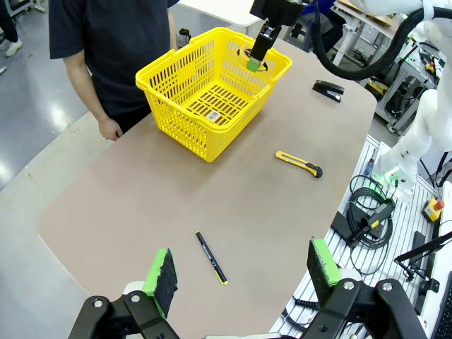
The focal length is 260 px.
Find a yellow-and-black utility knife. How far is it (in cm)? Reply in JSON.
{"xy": [313, 169], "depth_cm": 69.1}
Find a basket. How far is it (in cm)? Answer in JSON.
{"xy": [203, 93], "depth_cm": 78.3}
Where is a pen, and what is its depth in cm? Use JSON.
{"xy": [220, 275], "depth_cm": 52.3}
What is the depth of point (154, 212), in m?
0.580
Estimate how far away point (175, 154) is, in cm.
66.6
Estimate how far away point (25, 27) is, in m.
2.452
